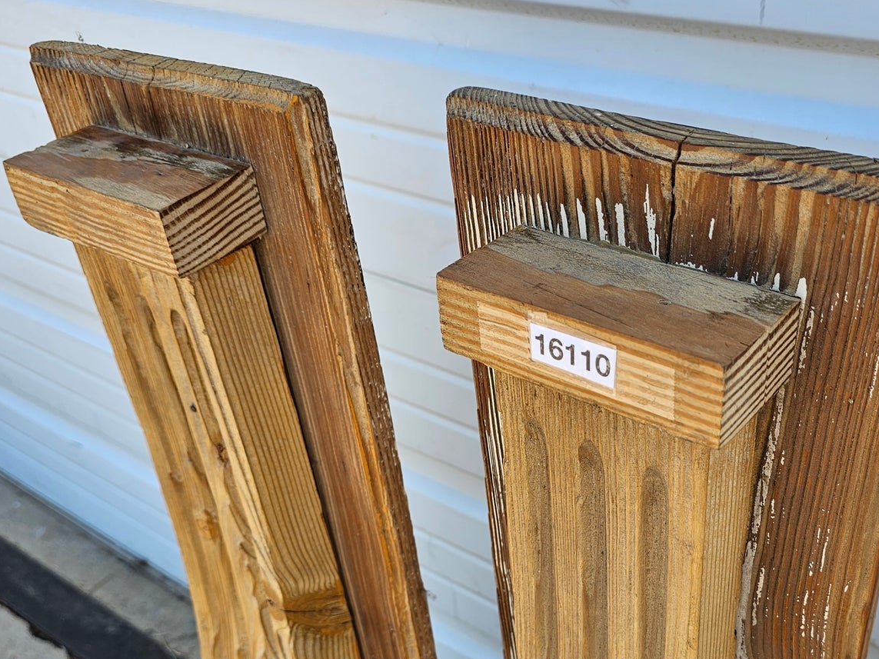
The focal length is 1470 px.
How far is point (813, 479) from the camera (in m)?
0.57
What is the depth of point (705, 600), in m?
0.58
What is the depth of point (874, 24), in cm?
66.7
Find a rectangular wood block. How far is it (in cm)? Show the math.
Location: (630, 314)
Endpoints: (436, 284), (790, 371)
Apparent size = √((790 − 436)² + (371 − 284)²) = 365 px
Real size ≈ 13.1 cm
Distance = focal length × real size ÷ apparent size = 1470 × 13.1 ÷ 365 = 52.8 cm
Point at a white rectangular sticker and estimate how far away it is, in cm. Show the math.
Location: (573, 354)
Endpoints: (528, 337), (616, 371)
Apparent size = √((616 − 528)² + (371 − 337)²) = 94 px
Real size ≈ 3.4 cm
Distance = focal length × real size ÷ apparent size = 1470 × 3.4 ÷ 94 = 53.2 cm
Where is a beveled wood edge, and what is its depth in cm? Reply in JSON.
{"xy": [705, 148], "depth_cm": 52.9}
